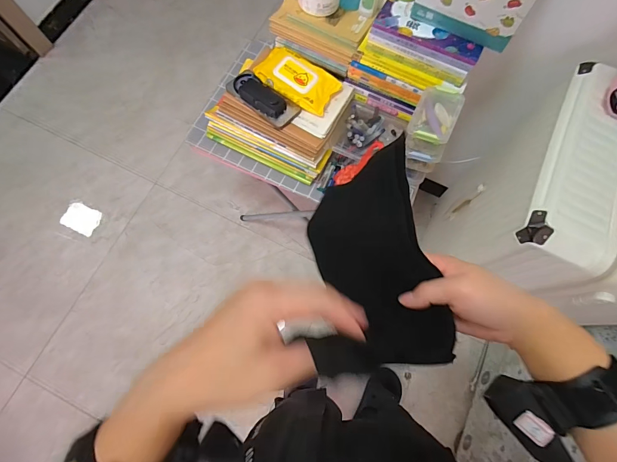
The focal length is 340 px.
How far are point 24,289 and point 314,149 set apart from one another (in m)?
1.232

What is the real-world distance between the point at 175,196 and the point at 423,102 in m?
0.986

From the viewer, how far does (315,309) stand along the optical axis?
0.213m

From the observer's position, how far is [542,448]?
26.8 cm

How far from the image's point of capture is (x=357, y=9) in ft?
2.557

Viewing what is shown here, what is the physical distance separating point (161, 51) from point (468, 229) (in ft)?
5.088

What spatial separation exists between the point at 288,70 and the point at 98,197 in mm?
951

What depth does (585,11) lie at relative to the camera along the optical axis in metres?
0.634

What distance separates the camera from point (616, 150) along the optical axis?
22.96 inches

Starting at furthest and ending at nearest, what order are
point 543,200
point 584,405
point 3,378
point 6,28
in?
point 6,28, point 3,378, point 543,200, point 584,405

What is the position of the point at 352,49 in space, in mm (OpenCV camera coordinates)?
(97, -396, 745)

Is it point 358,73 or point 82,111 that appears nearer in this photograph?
point 358,73

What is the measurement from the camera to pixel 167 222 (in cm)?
129.0

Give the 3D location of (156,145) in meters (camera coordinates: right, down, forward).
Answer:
(-0.613, -0.345, 1.376)

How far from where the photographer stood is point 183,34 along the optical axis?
62.96 inches

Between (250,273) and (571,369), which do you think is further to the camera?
(250,273)

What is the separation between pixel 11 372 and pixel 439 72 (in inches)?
62.85

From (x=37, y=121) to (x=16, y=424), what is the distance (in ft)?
3.601

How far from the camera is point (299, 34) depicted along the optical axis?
2.579ft

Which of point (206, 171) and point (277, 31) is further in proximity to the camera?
point (206, 171)

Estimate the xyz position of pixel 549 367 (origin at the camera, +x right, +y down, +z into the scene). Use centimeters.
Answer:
(19.2, 10.9, 27.2)

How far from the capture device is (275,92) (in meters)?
0.784

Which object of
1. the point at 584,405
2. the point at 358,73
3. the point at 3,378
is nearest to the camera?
the point at 584,405
